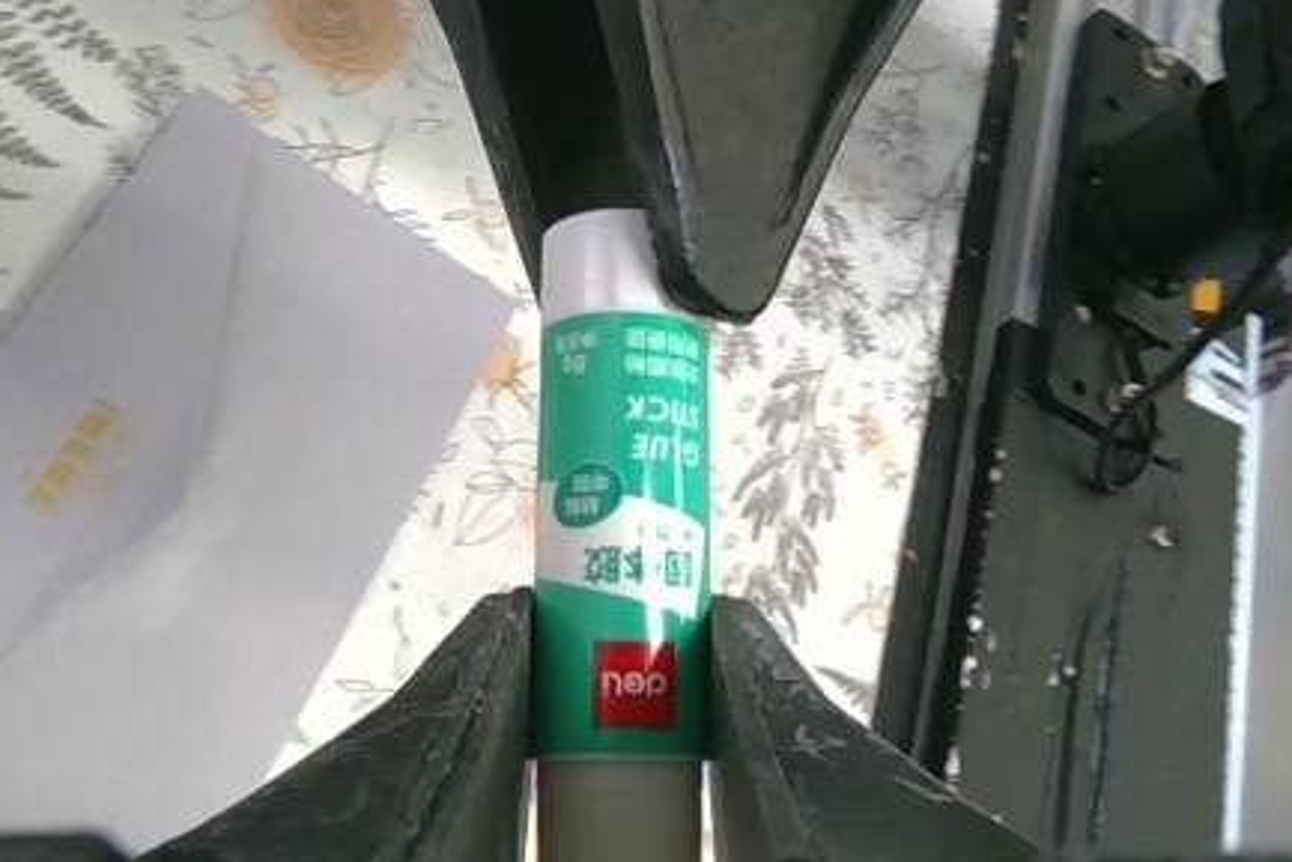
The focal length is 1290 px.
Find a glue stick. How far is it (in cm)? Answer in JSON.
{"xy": [628, 347], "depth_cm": 13.7}
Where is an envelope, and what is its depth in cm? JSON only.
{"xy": [49, 660], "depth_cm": 30.4}
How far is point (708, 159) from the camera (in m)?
0.139
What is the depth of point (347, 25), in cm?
39.3
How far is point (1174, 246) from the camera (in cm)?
48.0
